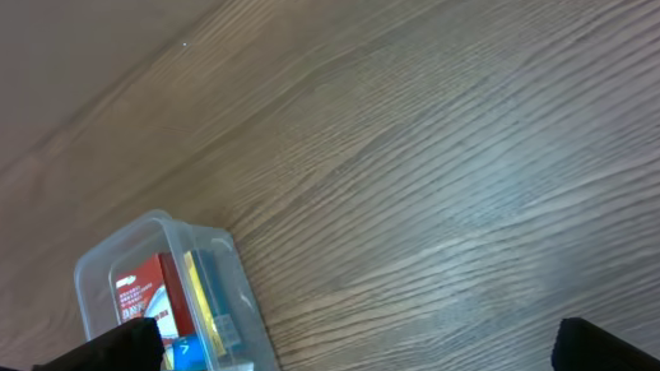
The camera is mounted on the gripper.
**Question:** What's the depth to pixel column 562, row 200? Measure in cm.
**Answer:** Roughly 32.7 cm.

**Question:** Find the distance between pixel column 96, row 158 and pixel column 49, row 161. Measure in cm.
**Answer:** It comes to 10.4 cm.

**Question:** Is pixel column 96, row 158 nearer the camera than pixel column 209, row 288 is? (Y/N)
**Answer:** N

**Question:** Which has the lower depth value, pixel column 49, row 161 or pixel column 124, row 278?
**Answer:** Pixel column 124, row 278 is in front.

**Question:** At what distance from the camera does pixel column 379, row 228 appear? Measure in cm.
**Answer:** That's 39.4 cm.

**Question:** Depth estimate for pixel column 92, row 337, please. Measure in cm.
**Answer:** Roughly 41.2 cm from the viewpoint.

